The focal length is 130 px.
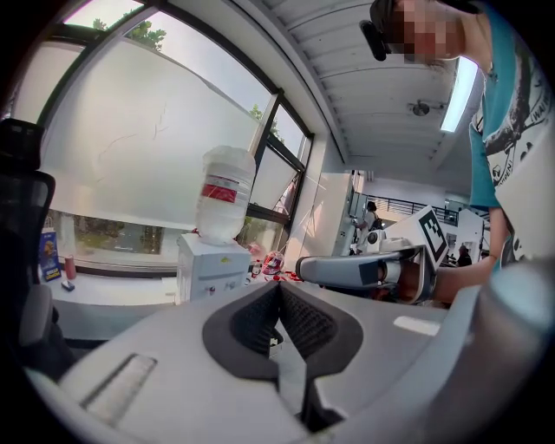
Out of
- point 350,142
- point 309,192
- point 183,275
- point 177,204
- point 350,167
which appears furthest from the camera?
point 350,167

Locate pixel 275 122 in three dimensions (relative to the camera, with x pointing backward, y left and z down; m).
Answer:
(-1.433, 0.063, -1.232)

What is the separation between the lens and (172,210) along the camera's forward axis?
805 millimetres

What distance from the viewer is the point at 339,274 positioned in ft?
0.34

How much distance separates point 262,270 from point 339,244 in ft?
3.53

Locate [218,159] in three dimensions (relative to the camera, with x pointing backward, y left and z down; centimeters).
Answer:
(-49.7, 26.1, -25.9)

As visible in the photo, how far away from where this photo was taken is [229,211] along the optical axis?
1.791ft

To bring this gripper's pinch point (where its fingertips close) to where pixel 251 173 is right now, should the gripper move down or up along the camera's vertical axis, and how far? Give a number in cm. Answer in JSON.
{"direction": "up", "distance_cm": 27.7}

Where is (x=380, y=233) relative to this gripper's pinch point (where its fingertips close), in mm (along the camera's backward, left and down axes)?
(-40, -126, -35)

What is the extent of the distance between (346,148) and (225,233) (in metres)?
2.88

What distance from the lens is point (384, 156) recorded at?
2.10 metres

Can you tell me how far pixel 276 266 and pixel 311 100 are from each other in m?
2.10

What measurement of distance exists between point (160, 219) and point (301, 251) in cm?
157.8

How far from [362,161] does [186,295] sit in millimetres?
3413

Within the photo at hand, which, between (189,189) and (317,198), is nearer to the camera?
(189,189)

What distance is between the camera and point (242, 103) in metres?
0.99

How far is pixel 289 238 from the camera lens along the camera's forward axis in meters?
1.86

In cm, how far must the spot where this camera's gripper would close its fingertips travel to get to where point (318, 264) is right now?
2.9

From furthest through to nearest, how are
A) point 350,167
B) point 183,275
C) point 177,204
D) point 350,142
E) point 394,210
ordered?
point 394,210, point 350,167, point 350,142, point 177,204, point 183,275

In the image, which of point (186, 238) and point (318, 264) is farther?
point (186, 238)

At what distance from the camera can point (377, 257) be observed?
0.10 m

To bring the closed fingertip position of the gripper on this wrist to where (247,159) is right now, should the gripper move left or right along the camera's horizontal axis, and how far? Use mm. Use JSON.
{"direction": "left", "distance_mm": 158}

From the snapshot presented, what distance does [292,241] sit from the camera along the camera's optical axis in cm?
182.6

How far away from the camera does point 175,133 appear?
0.68 meters

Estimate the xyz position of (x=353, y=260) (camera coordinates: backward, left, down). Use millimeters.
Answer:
(-104, -65, 36)

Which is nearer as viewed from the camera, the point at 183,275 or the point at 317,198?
the point at 183,275

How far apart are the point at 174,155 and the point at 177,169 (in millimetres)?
103
